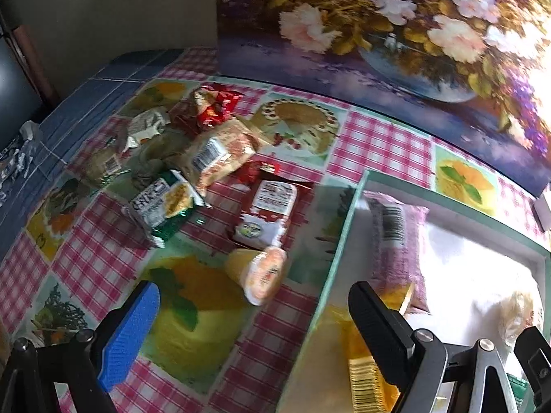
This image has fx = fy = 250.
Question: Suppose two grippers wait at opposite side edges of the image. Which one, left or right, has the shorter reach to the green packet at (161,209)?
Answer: Left

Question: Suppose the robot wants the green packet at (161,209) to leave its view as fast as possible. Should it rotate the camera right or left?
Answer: Right

